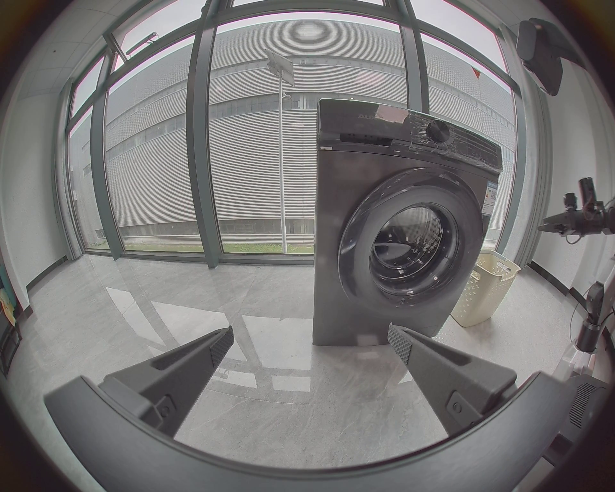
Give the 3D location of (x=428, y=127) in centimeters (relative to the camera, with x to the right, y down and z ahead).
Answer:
(28.6, -28.1, 28.4)

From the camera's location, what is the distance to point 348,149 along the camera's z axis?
331 mm

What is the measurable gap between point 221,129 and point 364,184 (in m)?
1.135

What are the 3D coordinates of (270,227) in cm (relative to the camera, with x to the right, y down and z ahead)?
(-27.5, -13.7, 122.8)

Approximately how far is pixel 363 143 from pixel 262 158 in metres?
0.893

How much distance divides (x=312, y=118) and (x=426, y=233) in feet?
3.147

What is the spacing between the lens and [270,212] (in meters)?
1.180

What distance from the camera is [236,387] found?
0.459m

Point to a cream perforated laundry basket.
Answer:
[484, 288]

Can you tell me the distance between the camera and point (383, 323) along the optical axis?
1.823 ft

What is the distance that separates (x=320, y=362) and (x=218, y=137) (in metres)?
1.447

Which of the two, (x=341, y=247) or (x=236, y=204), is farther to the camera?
(x=236, y=204)

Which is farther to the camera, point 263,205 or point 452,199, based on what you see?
point 263,205

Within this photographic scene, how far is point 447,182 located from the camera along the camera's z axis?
339mm

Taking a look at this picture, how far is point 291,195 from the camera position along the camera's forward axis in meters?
1.122

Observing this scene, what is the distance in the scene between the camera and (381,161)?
335 mm

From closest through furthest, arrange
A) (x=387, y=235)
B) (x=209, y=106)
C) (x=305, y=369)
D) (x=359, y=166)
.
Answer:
(x=359, y=166)
(x=387, y=235)
(x=305, y=369)
(x=209, y=106)

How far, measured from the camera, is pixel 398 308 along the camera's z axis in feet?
1.721
